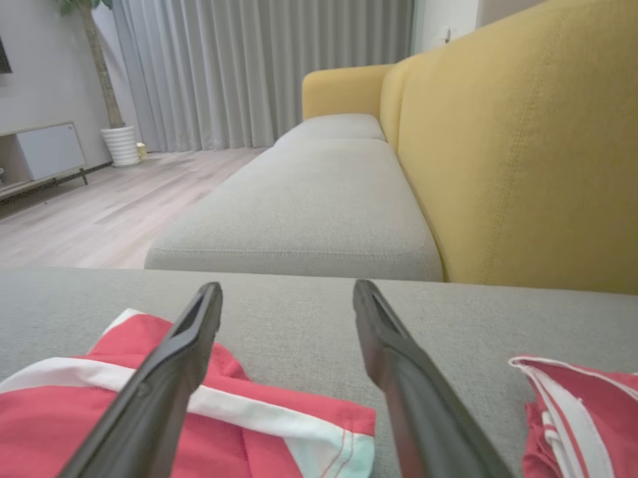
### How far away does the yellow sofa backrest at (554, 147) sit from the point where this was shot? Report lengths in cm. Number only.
41.2

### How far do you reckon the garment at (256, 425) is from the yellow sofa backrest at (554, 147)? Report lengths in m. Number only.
0.443

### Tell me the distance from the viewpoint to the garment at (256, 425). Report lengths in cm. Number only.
16.1

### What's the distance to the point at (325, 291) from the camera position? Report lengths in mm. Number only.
377

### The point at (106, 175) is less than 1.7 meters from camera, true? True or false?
False.

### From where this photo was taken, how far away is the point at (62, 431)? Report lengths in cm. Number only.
14.7

